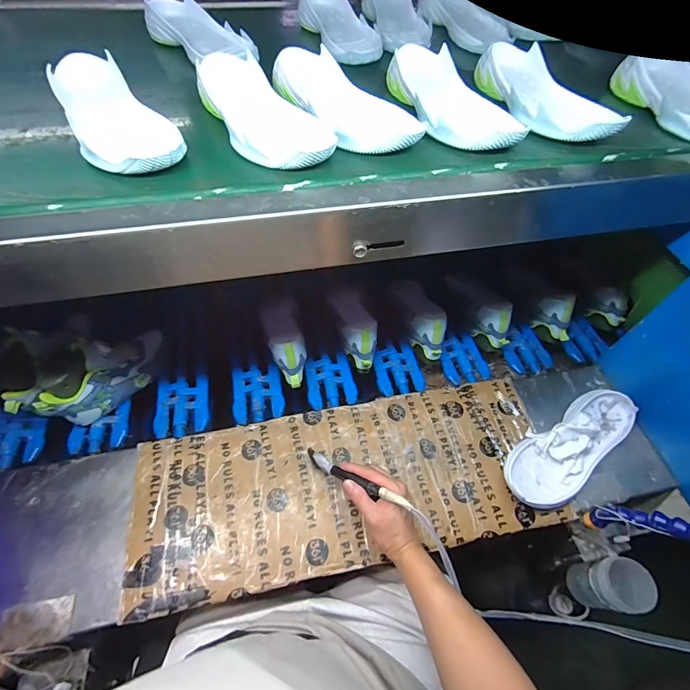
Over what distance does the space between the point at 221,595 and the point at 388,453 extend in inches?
12.16

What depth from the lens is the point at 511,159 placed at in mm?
434

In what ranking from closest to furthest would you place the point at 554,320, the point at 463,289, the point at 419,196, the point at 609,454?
1. the point at 419,196
2. the point at 609,454
3. the point at 554,320
4. the point at 463,289

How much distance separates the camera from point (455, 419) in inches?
25.64

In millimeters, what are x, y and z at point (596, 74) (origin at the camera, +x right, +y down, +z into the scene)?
(462, -496, 675)

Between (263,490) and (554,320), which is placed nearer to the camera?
(263,490)

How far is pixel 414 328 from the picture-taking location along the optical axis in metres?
0.72

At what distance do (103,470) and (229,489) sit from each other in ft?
0.68

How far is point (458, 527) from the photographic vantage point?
0.56m

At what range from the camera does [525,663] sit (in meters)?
1.08

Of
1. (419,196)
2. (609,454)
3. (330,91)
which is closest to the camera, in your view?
(419,196)

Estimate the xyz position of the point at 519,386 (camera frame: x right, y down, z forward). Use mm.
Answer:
(333, 79, 703)

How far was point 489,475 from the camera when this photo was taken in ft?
1.96

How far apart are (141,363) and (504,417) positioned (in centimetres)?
67.6

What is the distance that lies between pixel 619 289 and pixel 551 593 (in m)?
0.76

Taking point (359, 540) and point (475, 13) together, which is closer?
point (359, 540)

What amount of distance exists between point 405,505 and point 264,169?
0.44m

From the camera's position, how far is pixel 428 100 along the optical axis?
0.46 meters

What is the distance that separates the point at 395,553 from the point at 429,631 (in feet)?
0.29

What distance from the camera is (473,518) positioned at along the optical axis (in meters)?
0.56

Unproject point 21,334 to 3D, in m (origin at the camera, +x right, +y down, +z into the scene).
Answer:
(-0.542, -0.017, 0.616)

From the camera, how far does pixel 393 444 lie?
617 millimetres

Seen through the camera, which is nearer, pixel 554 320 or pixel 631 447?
pixel 631 447
